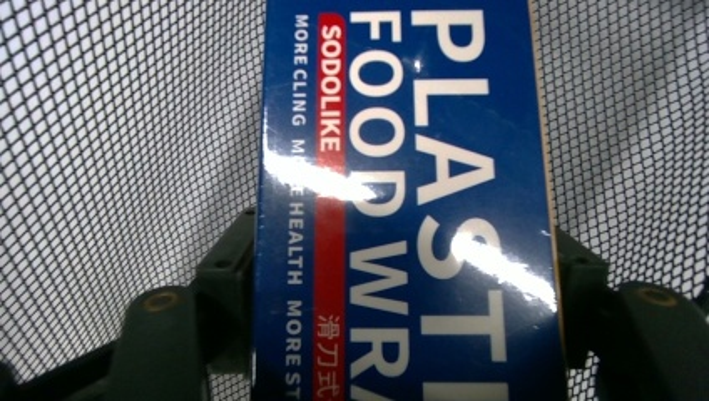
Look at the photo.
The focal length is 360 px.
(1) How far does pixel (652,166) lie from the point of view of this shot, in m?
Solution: approx. 0.152 m
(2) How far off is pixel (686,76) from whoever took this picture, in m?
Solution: approx. 0.149 m
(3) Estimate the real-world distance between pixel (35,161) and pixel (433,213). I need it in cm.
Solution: approx. 23.4 cm
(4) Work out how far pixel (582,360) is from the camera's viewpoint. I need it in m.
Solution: approx. 0.076 m
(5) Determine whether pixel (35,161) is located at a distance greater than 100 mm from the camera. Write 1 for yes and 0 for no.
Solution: 1
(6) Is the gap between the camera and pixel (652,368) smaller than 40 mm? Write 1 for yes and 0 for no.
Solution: 0
